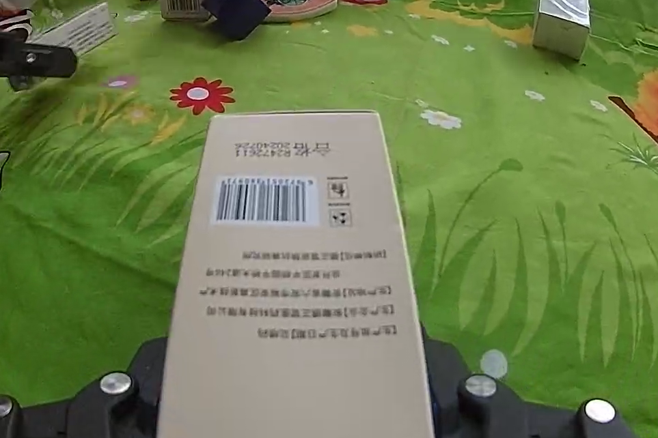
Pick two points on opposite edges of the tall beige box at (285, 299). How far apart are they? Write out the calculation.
True span ≈ 4.8 cm
Edge pixels: (175, 301), (414, 297)
Span in pixels = √((414 − 175)² + (301 − 297)²) = 239 px
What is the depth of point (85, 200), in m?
0.169
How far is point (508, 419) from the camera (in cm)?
6.2
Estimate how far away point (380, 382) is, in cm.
6.8
